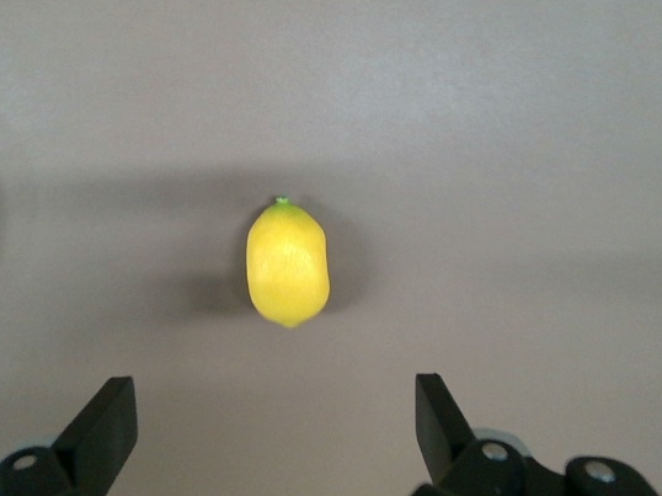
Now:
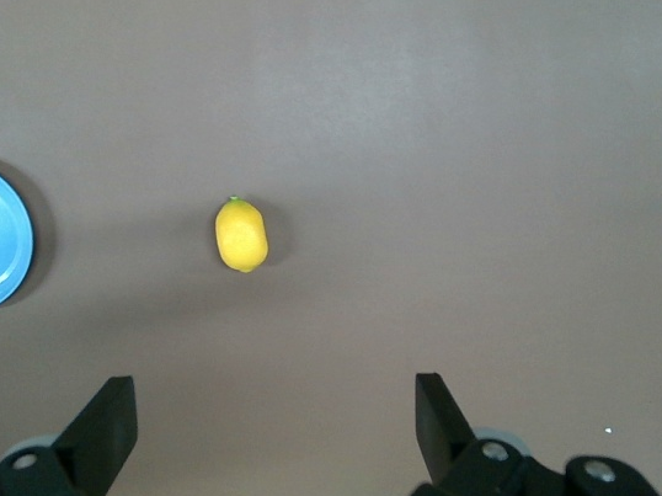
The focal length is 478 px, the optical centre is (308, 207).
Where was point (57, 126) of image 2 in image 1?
[7, 49]
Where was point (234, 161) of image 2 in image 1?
[287, 137]
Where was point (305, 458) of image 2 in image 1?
out of view
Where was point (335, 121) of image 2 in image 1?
[464, 86]
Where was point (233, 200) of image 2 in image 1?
[281, 203]
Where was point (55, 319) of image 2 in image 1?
out of view
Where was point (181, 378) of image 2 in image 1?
[169, 464]
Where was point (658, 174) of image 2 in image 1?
out of view
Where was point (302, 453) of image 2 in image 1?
out of view
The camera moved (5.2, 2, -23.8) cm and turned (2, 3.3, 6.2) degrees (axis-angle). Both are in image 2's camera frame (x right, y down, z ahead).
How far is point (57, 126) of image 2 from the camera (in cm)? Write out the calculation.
In image 1: (7, 49)
Lens distortion: small
Without the rotation = (7, 49) rotated by (-2, -3.3, -6.2) degrees = (-45, 97)
Disparity in x = -45 − 57 = -102 px
Pixels from centre = -45 − 308 = -353 px
Depth = (focal length × move right − pixels from centre × move ahead) ÷ disparity = (478 × 5.2 − (-353) × (-23.8)) ÷ (-102) = (2485.6 − 8401.4) ÷ (-102) = -5915.8 ÷ (-102) = 58.0 cm
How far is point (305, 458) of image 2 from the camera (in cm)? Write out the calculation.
In image 1: out of view, so can't triangulate
Depth by eye ≈ 64.7 cm
